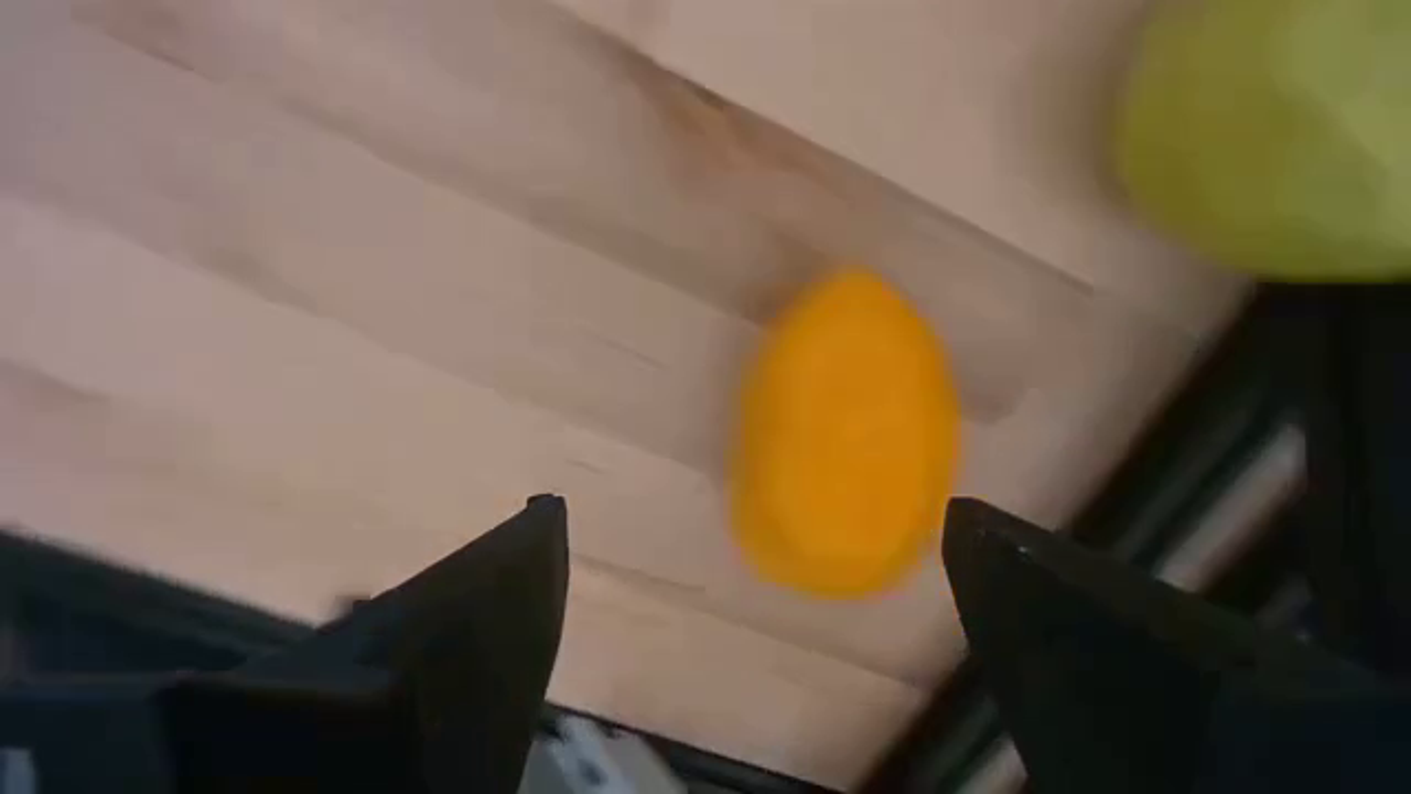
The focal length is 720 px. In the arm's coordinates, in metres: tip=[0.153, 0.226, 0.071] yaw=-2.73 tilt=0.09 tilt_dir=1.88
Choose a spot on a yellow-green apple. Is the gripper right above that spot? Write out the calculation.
Yellow-green apple: at (1266, 129)
Going straight down, the gripper lands at: (750, 365)
Offset right in the picture ≈ 0.080 m
Offset up in the picture ≈ 0.053 m
Picture right, in the arm's axes = (cos(yaw), sin(yaw)) = (cos(-2.73), sin(-2.73)) = (-0.916, -0.400)
Picture up, in the arm's axes = (-sin(yaw), cos(yaw)) = (0.400, -0.916)
Move = offset right · picture right + offset up · picture up = 0.080 · (-0.916, -0.400) + 0.053 · (0.400, -0.916) = (-0.052, -0.081) m
Target = tip + move = (0.153, 0.226) + (-0.052, -0.081) = (0.101, 0.145) m
Distance to move = √((-0.052)² + (-0.081)²) = 0.096 m
Lined up (within 0.02 m)? 0.096 ≥ 0.02, so no
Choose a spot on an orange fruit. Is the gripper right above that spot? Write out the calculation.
Orange fruit: at (845, 431)
Going straight down, the gripper lands at: (750, 365)
Offset right in the picture ≈ 0.020 m
Offset up in the picture ≈ -0.009 m
Picture right, in the arm's axes = (cos(yaw), sin(yaw)) = (cos(-2.73), sin(-2.73)) = (-0.916, -0.400)
Picture up, in the arm's axes = (-sin(yaw), cos(yaw)) = (0.400, -0.916)
Move = offset right · picture right + offset up · picture up = 0.020 · (-0.916, -0.400) + (-0.009) · (0.400, -0.916) = (-0.022, 0.000) m
Target = tip + move = (0.153, 0.226) + (-0.022, 0.000) = (0.131, 0.226) m
Distance to move = √((-0.022)² + 0.000²) = 0.022 m
Lined up (within 0.02 m)? 0.022 ≥ 0.02, so no
